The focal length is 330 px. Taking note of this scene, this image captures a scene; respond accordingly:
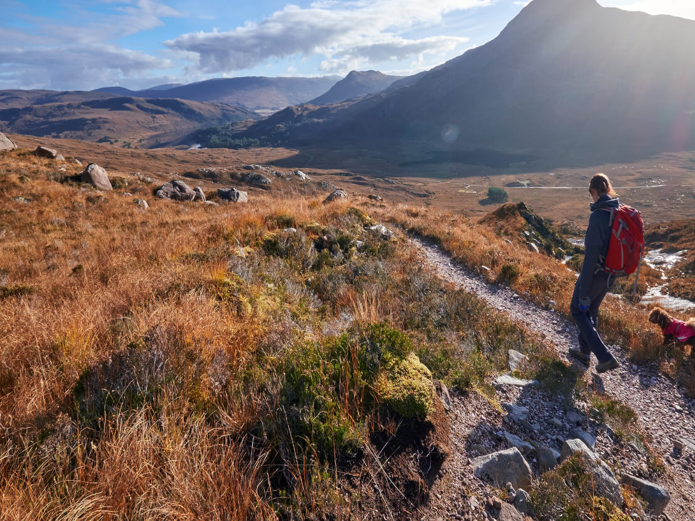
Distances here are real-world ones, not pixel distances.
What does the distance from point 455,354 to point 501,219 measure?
20.9 meters

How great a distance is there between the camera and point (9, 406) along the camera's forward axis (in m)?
2.39

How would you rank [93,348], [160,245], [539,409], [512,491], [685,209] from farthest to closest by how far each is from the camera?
1. [685,209]
2. [160,245]
3. [539,409]
4. [93,348]
5. [512,491]

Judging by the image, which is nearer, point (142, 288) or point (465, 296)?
point (142, 288)

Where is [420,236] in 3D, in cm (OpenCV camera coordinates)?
(297, -99, 1341)

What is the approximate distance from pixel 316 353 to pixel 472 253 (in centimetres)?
847

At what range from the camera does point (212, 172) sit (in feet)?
175

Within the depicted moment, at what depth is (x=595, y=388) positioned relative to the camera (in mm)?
4238

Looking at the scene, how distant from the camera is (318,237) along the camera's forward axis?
8.93 metres

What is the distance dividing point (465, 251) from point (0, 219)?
1591 cm

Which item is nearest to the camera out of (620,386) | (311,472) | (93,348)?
(311,472)

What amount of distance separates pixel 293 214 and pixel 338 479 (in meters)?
8.85

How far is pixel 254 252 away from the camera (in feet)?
23.7

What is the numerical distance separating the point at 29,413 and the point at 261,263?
4193 mm

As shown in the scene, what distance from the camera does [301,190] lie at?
46.2m

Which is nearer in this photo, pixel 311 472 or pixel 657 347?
pixel 311 472

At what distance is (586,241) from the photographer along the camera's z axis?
4.31m

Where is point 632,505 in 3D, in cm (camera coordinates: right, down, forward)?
(224, 192, 250)

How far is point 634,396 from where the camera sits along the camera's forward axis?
413 centimetres

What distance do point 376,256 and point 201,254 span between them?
429cm

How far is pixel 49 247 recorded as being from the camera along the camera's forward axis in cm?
888

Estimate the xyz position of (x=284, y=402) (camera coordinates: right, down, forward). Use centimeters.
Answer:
(-47, 107, 255)
